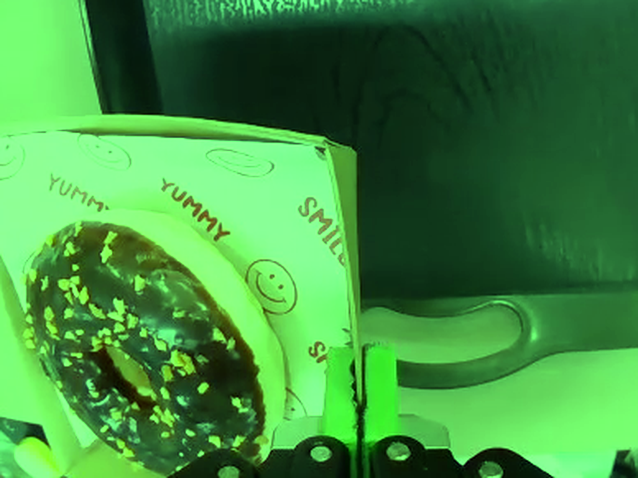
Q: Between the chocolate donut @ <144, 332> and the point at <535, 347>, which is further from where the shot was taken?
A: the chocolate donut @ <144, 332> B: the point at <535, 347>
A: B
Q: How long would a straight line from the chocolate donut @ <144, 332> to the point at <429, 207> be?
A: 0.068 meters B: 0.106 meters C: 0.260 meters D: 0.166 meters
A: D
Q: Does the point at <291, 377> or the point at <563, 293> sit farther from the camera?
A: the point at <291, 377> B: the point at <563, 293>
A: B
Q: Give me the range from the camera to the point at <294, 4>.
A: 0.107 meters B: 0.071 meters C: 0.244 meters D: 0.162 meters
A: C
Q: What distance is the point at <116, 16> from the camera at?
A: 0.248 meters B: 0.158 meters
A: A
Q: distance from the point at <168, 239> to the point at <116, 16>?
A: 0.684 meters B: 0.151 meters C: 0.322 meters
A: B
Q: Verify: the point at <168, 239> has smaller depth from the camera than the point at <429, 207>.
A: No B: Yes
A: B
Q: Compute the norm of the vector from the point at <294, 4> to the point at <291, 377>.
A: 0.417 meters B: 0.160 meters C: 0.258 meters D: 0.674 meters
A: B
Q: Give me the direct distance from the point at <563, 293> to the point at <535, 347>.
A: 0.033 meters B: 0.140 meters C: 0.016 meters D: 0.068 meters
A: A
